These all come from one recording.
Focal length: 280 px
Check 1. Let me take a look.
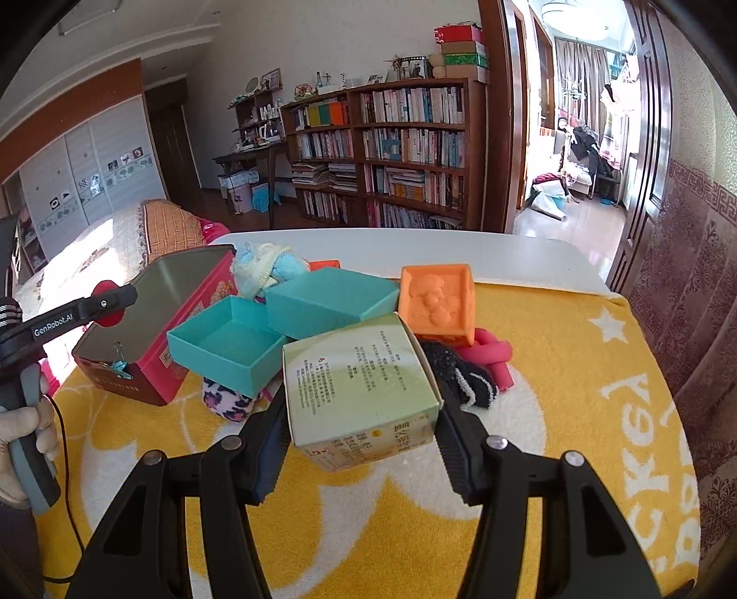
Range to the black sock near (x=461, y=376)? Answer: 18.5 cm.
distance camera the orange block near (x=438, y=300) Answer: 20.0 cm.
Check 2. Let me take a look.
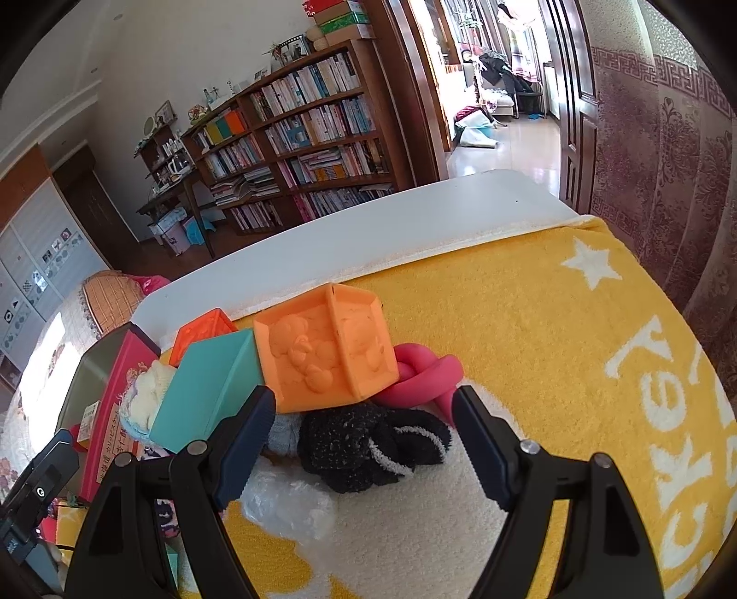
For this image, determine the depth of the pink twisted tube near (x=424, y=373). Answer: 14.8 cm.
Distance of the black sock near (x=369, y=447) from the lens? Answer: 12.1 cm.
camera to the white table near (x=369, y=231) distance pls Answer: 34.3 cm.
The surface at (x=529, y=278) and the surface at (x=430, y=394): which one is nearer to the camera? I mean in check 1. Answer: The surface at (x=430, y=394).
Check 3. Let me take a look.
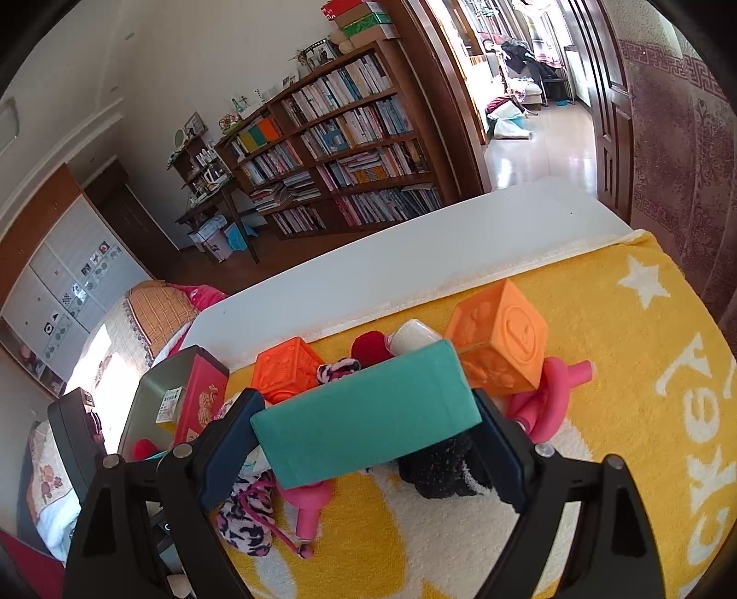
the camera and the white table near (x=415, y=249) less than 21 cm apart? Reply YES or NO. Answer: NO.
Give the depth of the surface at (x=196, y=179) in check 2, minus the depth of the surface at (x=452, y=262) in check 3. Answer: 157.0 cm.
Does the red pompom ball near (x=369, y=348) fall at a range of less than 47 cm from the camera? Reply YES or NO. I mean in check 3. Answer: YES.
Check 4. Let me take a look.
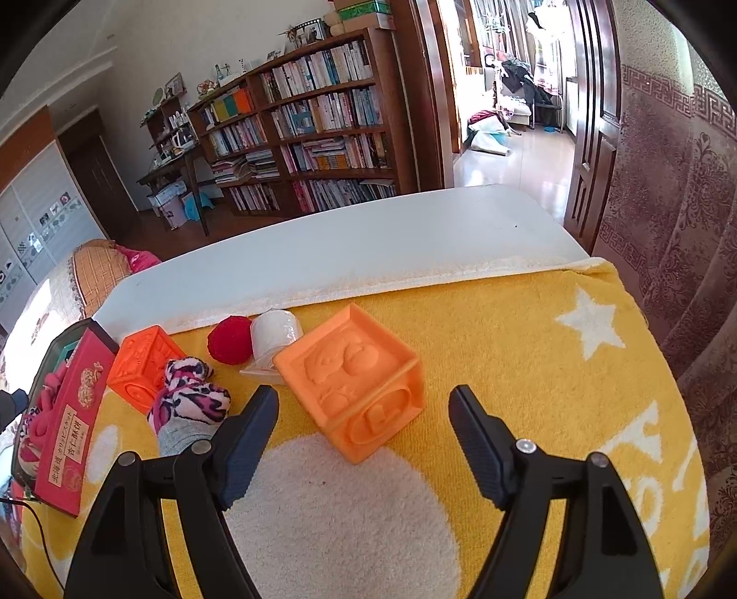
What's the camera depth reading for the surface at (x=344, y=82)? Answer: 103.9 cm.
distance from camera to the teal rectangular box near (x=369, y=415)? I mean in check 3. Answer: 8.8 cm.
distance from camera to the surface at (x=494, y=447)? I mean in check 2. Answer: 7.2 cm.
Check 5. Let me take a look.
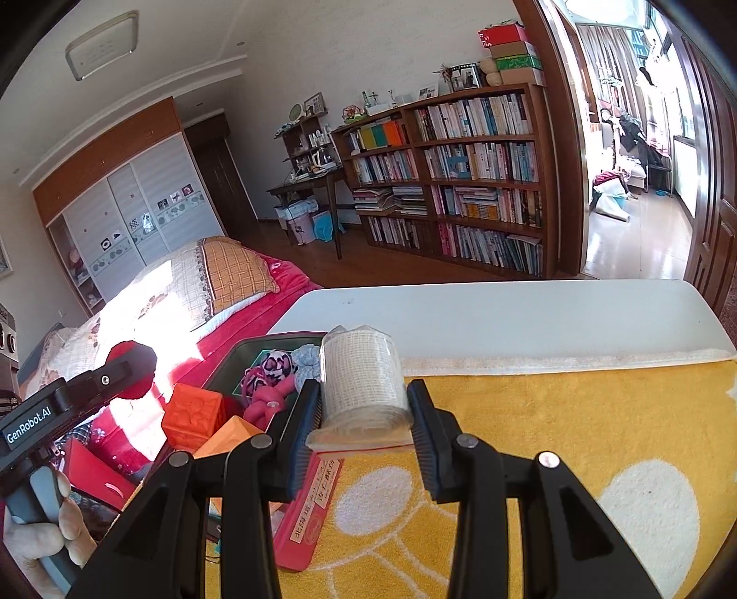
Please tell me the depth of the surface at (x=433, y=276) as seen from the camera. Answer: 182.4 cm.
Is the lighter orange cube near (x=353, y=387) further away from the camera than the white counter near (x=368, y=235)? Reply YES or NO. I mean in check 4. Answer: NO.
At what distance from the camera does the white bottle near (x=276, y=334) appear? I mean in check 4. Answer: 17.6 cm.
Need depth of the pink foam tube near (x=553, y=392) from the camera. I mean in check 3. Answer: 13.7 cm.
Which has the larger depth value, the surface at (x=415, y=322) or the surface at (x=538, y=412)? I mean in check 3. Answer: The surface at (x=415, y=322).
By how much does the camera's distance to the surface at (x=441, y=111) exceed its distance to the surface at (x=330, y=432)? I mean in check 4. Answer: 106.0 cm.
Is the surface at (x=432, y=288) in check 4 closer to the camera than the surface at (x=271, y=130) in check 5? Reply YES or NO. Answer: YES.
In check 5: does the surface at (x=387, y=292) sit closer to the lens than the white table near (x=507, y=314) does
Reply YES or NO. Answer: NO.
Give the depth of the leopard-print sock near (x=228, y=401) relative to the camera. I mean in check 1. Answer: 18.9 cm.
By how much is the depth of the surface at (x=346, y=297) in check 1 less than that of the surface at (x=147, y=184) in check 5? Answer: 237.0 cm.
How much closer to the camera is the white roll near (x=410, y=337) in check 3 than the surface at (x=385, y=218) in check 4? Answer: 11.1 cm.
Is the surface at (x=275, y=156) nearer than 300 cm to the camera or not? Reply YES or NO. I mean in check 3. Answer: YES.
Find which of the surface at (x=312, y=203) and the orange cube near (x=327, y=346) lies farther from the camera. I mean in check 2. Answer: The surface at (x=312, y=203).
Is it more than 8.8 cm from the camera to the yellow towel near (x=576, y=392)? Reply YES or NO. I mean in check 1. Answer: YES.
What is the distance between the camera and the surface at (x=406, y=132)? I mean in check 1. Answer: 140.2 cm.
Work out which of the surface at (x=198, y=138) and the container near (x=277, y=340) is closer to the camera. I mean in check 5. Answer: The container near (x=277, y=340).
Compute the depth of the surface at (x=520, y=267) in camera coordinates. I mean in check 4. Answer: 19.8 cm.
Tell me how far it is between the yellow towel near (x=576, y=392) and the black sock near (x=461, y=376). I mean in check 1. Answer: 12.5 cm.
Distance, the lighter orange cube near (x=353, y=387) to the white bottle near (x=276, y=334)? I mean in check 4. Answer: 7.8 cm.
